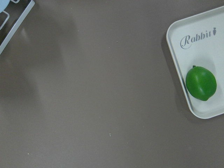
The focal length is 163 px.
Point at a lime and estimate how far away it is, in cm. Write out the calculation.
Location: (200, 83)
Edges: (192, 96), (209, 70)
Apparent span = √((209 − 192)² + (96 − 70)²) = 31 px
True span ≈ 5.9 cm
Distance from the camera = focal length × true span ÷ apparent span = 163 × 5.9 ÷ 31 = 31.0 cm
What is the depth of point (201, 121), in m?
0.36
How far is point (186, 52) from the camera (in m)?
0.36
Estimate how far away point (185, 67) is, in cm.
36.1
